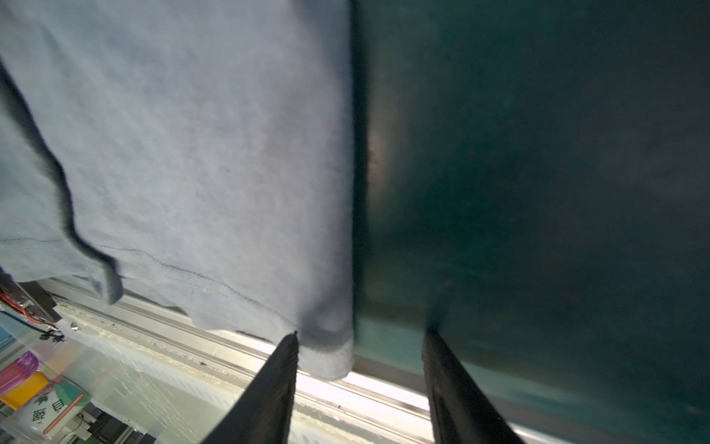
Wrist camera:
Give me the depth of pixel column 110, row 270. -> Pixel column 110, row 270 lies at roughly 12.6 centimeters from the camera.
What's the range from the camera to pixel column 81, row 27? -> From the lens, pixel column 81, row 27 is about 6.3 centimeters away.
What's the depth of pixel column 377, row 95 in this frame? -> The camera depth at pixel column 377, row 95 is 5.8 centimeters.
Give me the depth of pixel column 651, row 335. -> From where the picture was taken, pixel column 651, row 335 is about 6.6 centimeters away.
depth from camera for pixel column 250, row 233 -> Along the camera's viewing axis, pixel column 250, row 233 is 8.5 centimeters out.
What's the distance between pixel column 250, row 233 and pixel column 651, row 335? -> In the real scene, pixel column 250, row 233 and pixel column 651, row 335 are separated by 11.8 centimeters, point to point.
How far does the camera sit from pixel column 118, row 309? -> Seen from the camera, pixel column 118, row 309 lies at a depth of 19.6 centimeters.
Distance of pixel column 254, row 281 relative to pixel column 377, row 95? -> Pixel column 254, row 281 lies at a distance from pixel column 377, row 95 of about 8.0 centimeters.
